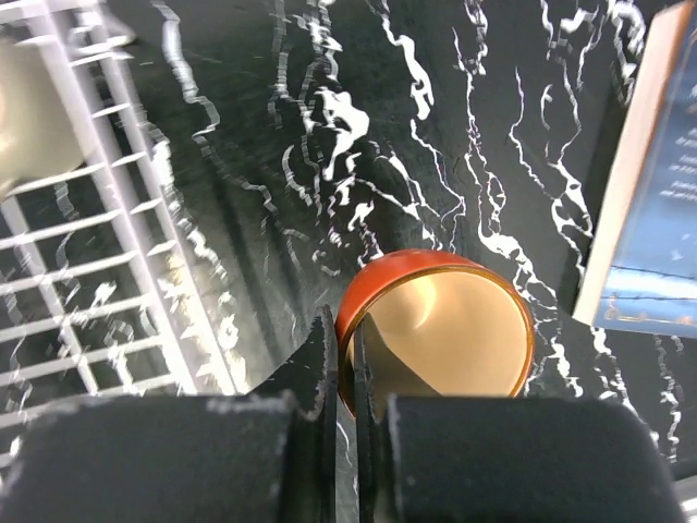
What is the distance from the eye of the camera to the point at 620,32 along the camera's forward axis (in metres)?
0.280

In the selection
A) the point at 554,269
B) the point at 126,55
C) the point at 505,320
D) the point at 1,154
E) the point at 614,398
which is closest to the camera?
the point at 505,320

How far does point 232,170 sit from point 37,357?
0.649ft

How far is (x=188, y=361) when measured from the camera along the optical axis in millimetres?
312

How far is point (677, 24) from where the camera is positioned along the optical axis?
0.261 meters

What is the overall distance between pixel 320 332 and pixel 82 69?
0.259 meters

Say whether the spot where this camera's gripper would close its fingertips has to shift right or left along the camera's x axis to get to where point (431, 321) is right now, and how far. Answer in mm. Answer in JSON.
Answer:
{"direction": "right", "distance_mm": 34}

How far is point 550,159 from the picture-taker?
0.295 m

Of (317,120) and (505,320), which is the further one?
(317,120)

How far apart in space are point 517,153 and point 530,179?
2.1cm

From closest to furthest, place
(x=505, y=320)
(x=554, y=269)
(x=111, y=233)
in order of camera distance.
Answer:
(x=505, y=320) < (x=111, y=233) < (x=554, y=269)

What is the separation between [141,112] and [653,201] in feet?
1.121

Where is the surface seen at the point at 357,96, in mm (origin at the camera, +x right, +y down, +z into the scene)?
(3, -111, 278)

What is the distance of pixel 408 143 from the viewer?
28.7 cm

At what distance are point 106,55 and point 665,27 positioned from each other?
0.353m

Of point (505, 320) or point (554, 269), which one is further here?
point (554, 269)

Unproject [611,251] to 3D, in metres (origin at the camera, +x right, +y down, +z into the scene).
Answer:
(0.178, -0.010, 0.291)

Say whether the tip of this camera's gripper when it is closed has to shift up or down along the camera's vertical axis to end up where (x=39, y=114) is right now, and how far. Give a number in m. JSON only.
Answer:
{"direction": "up", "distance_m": 0.087}

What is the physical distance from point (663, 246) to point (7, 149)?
0.383 metres

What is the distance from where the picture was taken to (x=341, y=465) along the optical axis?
92 millimetres

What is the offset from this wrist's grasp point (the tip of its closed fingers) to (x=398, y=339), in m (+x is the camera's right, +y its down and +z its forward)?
(0.021, 0.011, 0.029)

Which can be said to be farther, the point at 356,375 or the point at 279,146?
the point at 279,146

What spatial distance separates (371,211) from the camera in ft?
0.971

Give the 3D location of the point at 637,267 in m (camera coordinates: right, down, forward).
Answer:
(0.197, 0.001, 0.292)

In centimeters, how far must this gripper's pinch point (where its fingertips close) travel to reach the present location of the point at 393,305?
3.3

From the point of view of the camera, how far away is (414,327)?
0.179 metres

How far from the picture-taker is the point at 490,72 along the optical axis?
28.0cm
